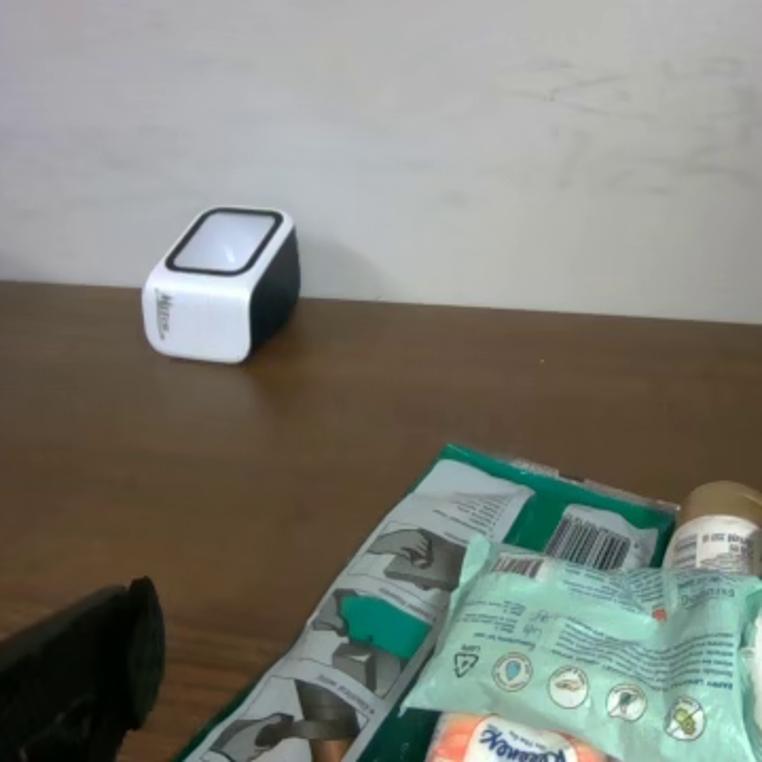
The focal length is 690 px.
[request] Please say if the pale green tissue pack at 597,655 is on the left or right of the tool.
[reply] right
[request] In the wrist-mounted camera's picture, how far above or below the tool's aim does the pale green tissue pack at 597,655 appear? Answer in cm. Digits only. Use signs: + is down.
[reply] 10.8
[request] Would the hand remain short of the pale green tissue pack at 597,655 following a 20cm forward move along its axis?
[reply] No
